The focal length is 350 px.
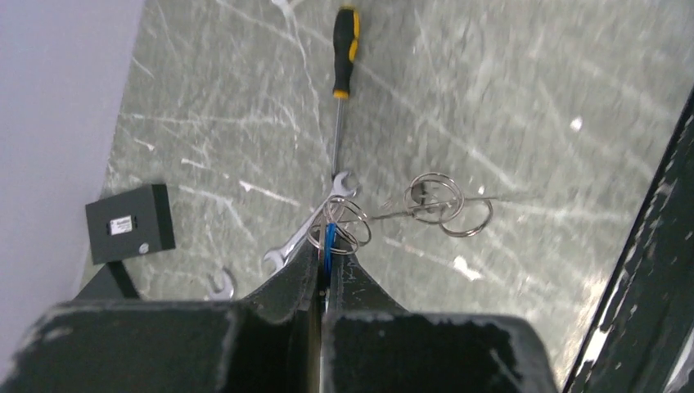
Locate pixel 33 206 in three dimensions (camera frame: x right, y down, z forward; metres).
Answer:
(-0.464, 0.012, 0.519)

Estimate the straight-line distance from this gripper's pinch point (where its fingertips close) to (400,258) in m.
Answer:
0.26

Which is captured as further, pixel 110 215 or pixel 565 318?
pixel 110 215

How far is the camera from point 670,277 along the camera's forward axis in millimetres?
306

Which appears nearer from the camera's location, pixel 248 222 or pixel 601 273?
pixel 601 273

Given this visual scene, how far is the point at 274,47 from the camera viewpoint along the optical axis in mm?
463

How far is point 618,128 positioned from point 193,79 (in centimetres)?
52.4

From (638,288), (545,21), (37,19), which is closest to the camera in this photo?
(638,288)

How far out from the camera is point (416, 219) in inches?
15.43

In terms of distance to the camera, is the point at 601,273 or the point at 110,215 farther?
the point at 110,215

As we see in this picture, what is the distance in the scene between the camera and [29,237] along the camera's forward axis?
1.728 feet

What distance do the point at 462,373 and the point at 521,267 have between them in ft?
1.20

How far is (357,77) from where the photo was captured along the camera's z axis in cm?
41.9

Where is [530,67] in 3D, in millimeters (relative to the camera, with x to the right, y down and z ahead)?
(184, -131, 349)

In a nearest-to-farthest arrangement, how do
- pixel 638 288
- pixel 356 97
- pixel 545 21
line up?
pixel 638 288 < pixel 545 21 < pixel 356 97

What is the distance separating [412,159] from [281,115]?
7.13 inches

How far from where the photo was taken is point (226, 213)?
0.49m

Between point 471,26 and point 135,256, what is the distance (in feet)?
1.80

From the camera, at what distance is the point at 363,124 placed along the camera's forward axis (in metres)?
0.41

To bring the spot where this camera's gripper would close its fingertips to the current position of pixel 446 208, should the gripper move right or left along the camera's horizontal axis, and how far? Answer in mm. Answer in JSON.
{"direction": "right", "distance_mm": 114}

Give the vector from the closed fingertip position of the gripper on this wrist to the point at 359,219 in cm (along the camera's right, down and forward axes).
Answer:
(2.2, 0.6, 26.8)

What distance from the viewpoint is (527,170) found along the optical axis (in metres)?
0.35

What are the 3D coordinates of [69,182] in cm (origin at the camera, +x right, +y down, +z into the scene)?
(-43.5, -2.6, 54.9)

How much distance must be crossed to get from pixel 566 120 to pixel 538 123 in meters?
0.02

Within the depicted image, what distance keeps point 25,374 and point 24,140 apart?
622 mm

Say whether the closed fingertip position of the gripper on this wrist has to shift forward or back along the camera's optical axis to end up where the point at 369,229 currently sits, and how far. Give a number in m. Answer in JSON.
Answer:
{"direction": "forward", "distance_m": 0.263}

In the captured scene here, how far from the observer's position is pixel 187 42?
520 millimetres
